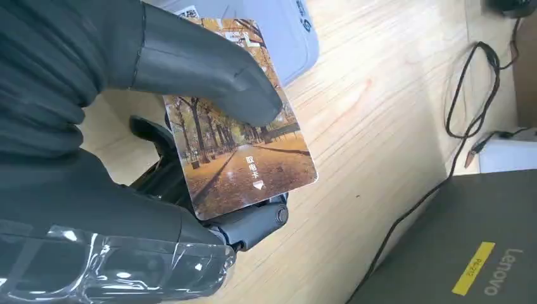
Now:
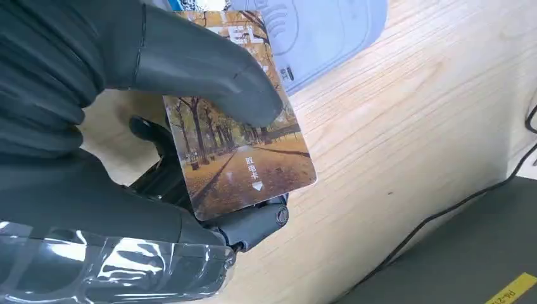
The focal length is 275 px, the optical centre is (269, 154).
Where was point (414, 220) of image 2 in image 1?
[385, 224]
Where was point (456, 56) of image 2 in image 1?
[379, 76]
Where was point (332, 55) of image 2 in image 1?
[288, 68]
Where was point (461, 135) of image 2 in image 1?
[402, 141]
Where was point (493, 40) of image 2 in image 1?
[401, 65]
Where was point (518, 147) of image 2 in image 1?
[448, 150]
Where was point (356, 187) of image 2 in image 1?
[328, 190]
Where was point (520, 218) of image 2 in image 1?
[467, 203]
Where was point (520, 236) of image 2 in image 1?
[470, 216]
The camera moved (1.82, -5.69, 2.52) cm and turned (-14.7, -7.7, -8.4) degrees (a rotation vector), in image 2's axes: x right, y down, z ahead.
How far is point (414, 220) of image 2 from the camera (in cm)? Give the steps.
In image 1: (385, 224)
Lens distortion: small
Without the rotation = (385, 224) rotated by (14.7, 7.7, 8.4) degrees = (419, 173)
Disparity in y = 173 - 220 = -47 px
Pixels from centre = 173 - 154 = 19 px
Depth = (focal length × move down - pixels from centre × move ahead) / disparity = (275 × (-5.69) - 19 × 2.52) / (-47) = (-1564.75 - 47.88) / (-47) = -1612.63 / (-47) = 34.3 cm
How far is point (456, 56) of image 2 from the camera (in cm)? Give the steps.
In image 1: (379, 76)
Lens distortion: small
Without the rotation = (379, 76) rotated by (14.7, 7.7, 8.4) degrees = (459, 7)
Disparity in y = 7 - 56 = -49 px
Pixels from centre = 7 - 154 = -147 px
Depth = (focal length × move down - pixels from centre × move ahead) / disparity = (275 × (-5.69) - (-147) × 2.52) / (-49) = (-1564.75 - (-370.44)) / (-49) = -1194.31 / (-49) = 24.4 cm
